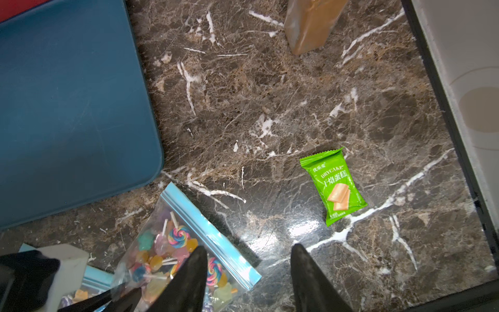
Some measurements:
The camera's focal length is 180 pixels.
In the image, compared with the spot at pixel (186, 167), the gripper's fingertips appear lower.
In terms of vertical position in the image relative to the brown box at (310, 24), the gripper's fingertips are further down.
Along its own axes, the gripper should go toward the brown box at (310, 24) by 0.06 metres right and 0.12 metres up.
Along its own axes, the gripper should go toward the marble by 0.01 metres left and 0.04 metres up.
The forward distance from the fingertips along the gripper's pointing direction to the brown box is 0.14 metres.
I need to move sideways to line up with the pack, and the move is 0.10 metres right.
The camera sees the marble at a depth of 0.23 metres.
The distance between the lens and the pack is 0.21 metres.
